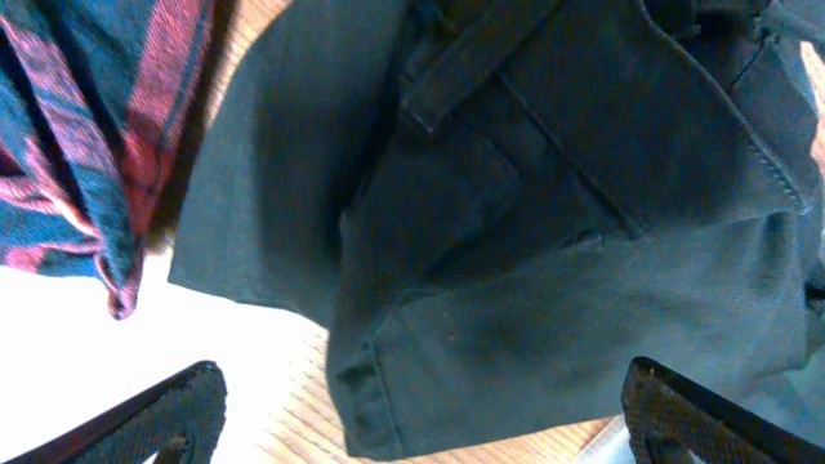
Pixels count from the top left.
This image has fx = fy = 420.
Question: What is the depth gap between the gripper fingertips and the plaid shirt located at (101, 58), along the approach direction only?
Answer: Approximately 0.056 metres

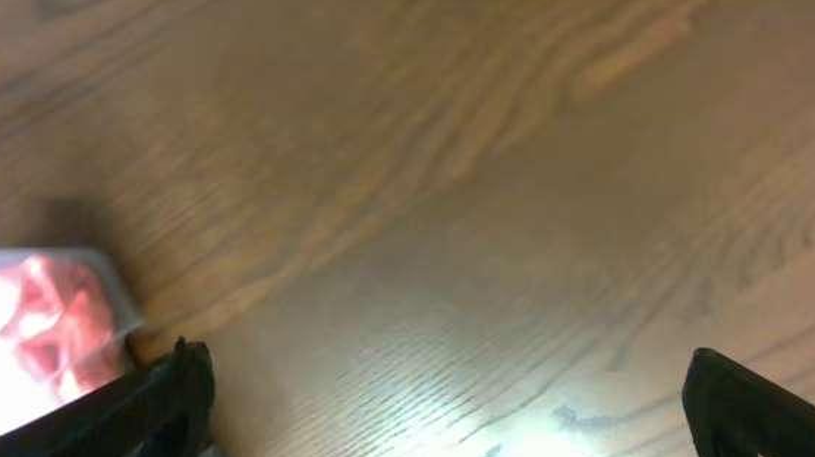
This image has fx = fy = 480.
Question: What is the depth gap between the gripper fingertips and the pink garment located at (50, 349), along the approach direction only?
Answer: Approximately 0.145 metres

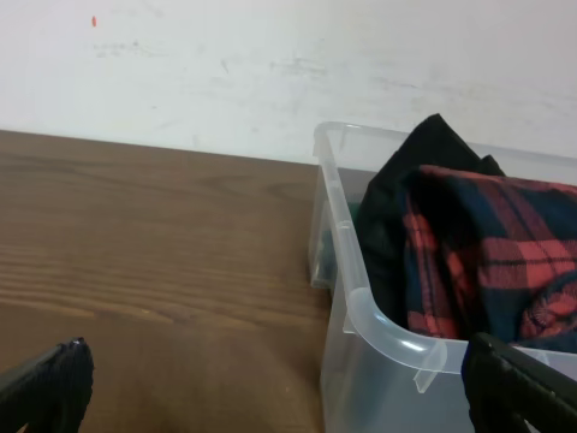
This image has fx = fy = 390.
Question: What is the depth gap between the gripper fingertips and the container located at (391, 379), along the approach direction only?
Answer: Approximately 0.055 metres

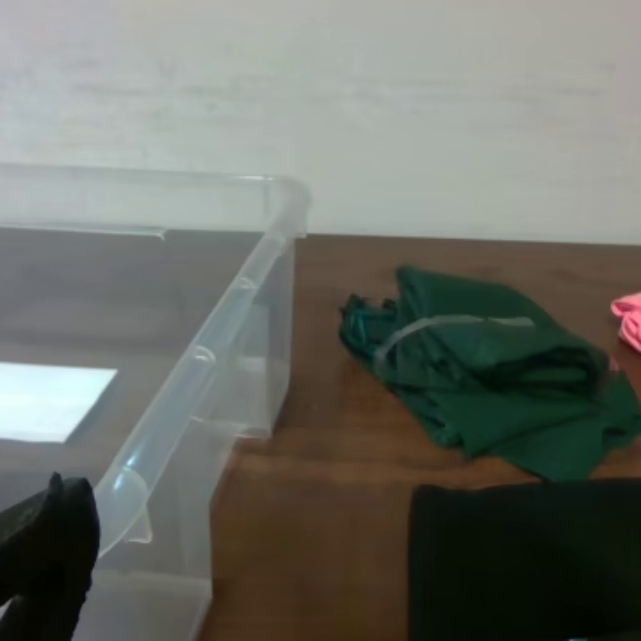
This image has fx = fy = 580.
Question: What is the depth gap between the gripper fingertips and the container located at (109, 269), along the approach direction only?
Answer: Approximately 0.285 metres

